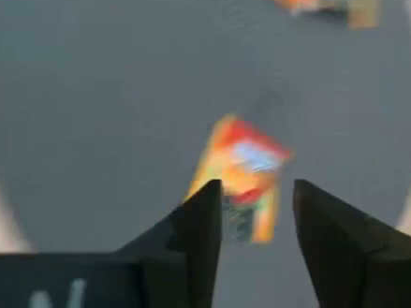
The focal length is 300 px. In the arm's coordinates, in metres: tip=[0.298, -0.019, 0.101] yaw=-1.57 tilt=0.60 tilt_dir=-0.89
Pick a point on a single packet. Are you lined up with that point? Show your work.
Single packet: pixel (244, 173)
Spot straight below the gripper: (175, 173)
Gap right in the picture ~ 0.048 m
Gap up in the picture ~ -0.001 m
Picture right, in the arm's axes = (cos(yaw), sin(yaw)) = (cos(-1.57), sin(-1.57)) = (0.001, -1.000)
Picture up, in the arm's axes = (-sin(yaw), cos(yaw)) = (1.000, 0.001)
Move = gap right * picture right + gap up * picture up = 0.048 * (0.001, -1.000) + (-0.001) * (1.000, 0.001) = (-0.001, -0.048) m
Target = tip + move = (0.298, -0.019) + (-0.001, -0.048) = (0.297, -0.067) m
Length of the move = sqrt((-0.001)**2 + (-0.048)**2) = 0.048 m
Lined up (within 0.02 m)? 0.048 >= 0.02, so no
